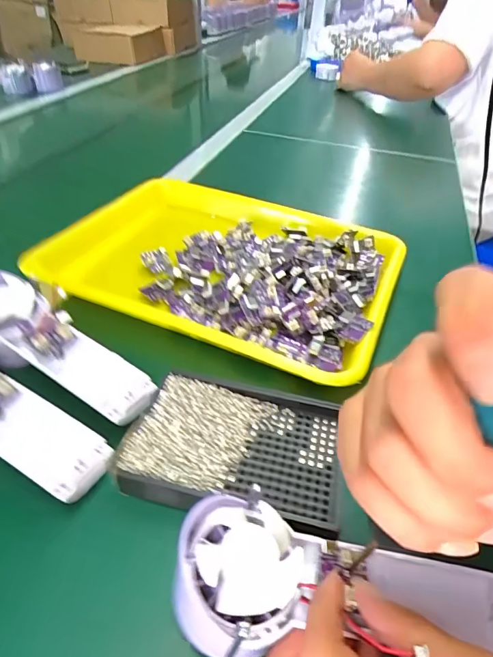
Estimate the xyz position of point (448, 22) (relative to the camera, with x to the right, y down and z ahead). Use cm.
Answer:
(41.1, -62.0, 85.6)

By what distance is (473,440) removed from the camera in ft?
0.395

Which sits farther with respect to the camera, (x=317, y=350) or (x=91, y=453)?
(x=317, y=350)

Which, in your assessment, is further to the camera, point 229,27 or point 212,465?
point 229,27

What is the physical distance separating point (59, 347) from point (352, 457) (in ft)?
0.816

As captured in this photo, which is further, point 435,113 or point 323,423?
point 435,113

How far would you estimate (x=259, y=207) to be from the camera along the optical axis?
529 millimetres

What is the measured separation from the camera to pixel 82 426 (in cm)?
27.0

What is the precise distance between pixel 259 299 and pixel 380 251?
17.8 cm

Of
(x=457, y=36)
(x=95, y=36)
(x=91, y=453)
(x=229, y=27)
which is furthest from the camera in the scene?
(x=229, y=27)

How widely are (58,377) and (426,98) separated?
980mm

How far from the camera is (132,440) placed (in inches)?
10.59

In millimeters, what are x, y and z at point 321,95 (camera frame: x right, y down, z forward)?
(208, -648, 1173)

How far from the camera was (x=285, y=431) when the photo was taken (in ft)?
0.958

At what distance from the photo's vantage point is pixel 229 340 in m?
0.339

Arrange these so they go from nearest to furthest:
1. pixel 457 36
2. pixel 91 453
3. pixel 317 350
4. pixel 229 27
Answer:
pixel 91 453
pixel 317 350
pixel 457 36
pixel 229 27

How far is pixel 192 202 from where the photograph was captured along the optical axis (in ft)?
1.791

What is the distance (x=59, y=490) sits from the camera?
24.2 centimetres

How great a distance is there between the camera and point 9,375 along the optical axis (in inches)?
11.43

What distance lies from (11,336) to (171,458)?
16.5 centimetres

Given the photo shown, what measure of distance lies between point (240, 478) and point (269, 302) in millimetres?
162

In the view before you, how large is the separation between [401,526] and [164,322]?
254 millimetres

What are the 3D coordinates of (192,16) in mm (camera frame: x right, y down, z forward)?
(-181, -1037, 1403)
